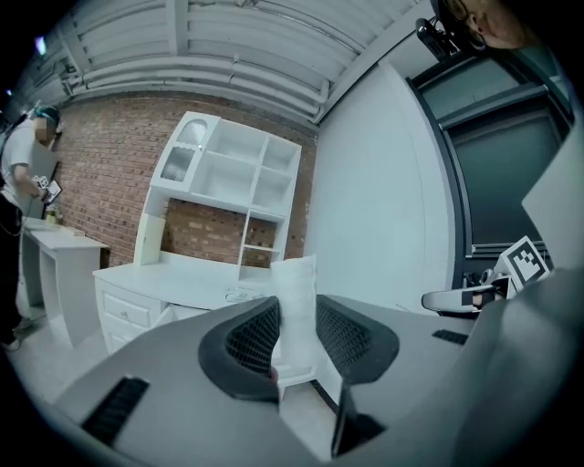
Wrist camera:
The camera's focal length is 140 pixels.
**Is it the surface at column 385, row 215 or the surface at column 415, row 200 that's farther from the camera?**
My answer is the surface at column 385, row 215.

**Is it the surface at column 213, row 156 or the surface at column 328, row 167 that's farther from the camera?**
My answer is the surface at column 328, row 167.

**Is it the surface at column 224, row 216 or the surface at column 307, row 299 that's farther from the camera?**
My answer is the surface at column 224, row 216.

